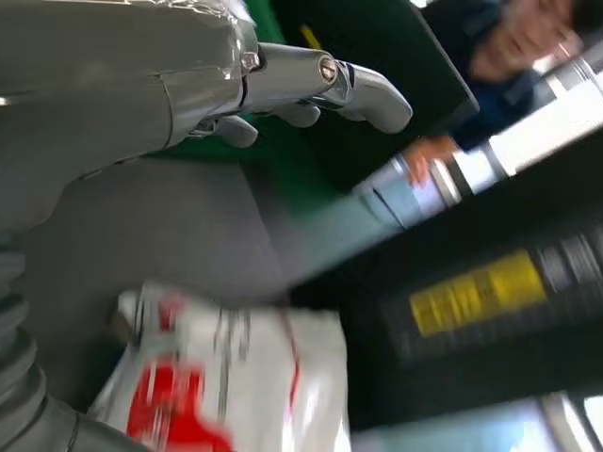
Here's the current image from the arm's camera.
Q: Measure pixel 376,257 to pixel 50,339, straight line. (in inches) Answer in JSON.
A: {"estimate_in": 9.3}
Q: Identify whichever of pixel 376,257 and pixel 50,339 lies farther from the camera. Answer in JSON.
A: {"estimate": "pixel 376,257"}
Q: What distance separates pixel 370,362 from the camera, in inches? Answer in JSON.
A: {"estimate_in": 13.5}
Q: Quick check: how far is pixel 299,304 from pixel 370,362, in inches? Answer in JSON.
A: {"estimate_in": 3.3}
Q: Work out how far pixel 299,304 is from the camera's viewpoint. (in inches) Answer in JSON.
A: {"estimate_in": 15.1}
